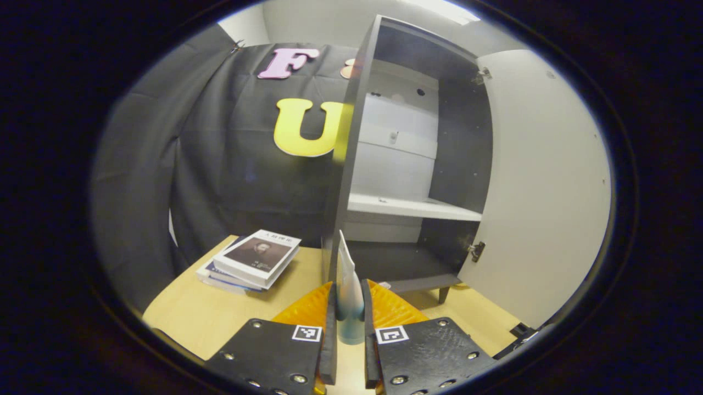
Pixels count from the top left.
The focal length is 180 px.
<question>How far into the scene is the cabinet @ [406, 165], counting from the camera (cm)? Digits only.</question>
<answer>60.8</answer>
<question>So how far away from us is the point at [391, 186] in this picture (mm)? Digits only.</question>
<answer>614</answer>
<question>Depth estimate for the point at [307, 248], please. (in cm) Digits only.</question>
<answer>75.2</answer>
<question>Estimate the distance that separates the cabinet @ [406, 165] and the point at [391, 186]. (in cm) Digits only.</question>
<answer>10.8</answer>
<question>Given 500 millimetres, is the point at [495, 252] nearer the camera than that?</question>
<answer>Yes.</answer>
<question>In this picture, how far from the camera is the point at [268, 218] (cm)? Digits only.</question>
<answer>71.7</answer>
